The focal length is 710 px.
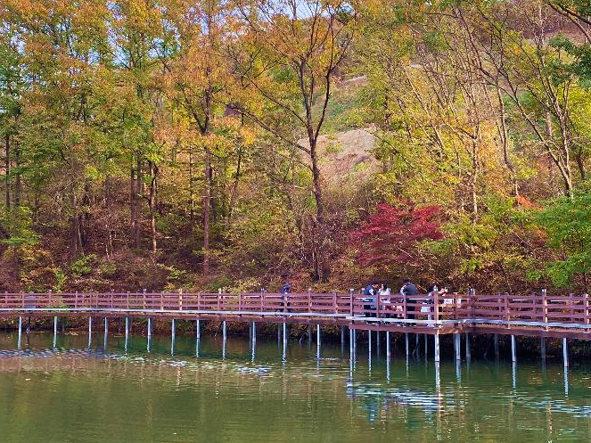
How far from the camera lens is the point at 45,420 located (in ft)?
55.9

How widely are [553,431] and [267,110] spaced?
32.7 metres

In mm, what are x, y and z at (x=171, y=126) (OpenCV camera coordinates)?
(-7197, -5574, 41471)

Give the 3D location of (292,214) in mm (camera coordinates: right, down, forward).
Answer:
(-132, -417, 40404)

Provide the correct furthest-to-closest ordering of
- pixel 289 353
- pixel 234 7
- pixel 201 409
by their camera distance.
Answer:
pixel 234 7, pixel 289 353, pixel 201 409

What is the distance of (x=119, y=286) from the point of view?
4498cm

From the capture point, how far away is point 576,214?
24.1 metres

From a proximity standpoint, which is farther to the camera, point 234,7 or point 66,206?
point 66,206

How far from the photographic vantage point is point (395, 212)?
30.5 metres

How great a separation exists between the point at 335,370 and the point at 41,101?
28443mm

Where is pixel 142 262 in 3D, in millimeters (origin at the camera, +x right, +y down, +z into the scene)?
(-9662, 2576, 45313)

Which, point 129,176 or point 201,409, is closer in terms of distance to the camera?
point 201,409

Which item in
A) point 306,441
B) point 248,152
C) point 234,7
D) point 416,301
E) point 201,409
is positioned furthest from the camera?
point 248,152

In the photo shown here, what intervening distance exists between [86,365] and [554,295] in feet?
61.3

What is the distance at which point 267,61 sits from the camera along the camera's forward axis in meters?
40.7

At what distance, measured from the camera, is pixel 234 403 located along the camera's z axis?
757 inches

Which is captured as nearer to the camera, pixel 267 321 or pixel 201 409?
pixel 201 409

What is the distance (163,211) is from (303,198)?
13.0 metres

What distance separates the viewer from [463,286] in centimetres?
3024

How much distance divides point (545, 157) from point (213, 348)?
72.7 ft

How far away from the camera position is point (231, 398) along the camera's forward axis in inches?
787

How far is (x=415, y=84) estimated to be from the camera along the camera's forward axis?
34.5 meters

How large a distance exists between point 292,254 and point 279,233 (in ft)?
4.90
